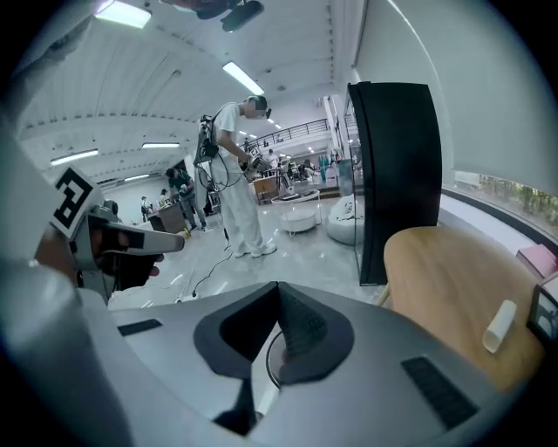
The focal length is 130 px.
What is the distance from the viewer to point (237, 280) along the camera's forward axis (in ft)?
3.392

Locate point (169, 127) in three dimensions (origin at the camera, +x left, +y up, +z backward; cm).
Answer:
(295.2, 248.7, -252.1)

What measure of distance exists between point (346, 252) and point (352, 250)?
0.064 m

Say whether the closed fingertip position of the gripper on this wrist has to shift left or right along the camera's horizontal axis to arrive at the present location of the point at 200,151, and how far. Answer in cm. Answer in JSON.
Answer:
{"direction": "left", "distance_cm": 62.5}

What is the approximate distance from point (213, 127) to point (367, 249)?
4.524 ft

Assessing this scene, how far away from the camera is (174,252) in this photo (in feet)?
6.104

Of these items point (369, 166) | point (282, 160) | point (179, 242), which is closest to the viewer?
point (179, 242)

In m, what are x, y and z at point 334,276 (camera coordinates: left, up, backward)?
(-0.390, -0.397, -0.848)

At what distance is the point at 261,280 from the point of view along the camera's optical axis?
3.223 ft

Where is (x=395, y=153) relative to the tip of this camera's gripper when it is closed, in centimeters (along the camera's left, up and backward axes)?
(-48.4, 32.6, -29.5)

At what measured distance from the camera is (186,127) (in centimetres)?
284.7

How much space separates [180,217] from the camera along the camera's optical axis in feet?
7.632

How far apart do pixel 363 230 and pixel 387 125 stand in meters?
0.499

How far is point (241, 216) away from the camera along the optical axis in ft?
3.763

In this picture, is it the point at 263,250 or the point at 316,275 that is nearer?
the point at 316,275

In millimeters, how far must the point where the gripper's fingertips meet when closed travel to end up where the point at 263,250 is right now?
1272

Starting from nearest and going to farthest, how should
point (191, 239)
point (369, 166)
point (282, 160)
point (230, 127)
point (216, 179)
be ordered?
point (369, 166)
point (230, 127)
point (216, 179)
point (191, 239)
point (282, 160)

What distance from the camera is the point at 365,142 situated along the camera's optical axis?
17.36 inches

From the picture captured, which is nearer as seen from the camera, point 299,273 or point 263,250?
point 299,273

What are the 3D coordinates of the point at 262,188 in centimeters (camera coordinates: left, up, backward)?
(47.2, 94.1, -383.2)

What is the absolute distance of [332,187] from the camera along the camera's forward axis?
317.5cm

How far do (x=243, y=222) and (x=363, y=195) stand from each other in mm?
949

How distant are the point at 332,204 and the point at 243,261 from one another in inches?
78.15

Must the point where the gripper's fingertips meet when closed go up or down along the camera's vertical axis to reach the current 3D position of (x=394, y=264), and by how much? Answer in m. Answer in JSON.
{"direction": "down", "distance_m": 0.065}

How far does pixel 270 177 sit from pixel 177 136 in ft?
10.783

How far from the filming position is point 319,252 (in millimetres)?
1150

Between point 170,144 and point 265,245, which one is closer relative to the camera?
point 265,245
